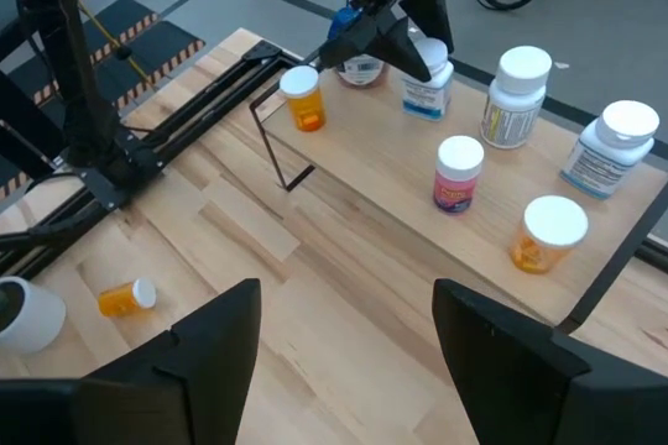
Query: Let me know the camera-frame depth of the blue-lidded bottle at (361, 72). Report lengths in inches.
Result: 19.3 in.
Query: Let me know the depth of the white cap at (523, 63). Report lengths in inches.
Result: 13.9 in.
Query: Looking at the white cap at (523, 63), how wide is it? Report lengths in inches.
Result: 1.6 in
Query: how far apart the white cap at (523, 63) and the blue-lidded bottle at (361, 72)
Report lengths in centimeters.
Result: About 19.3 cm, straight-line.
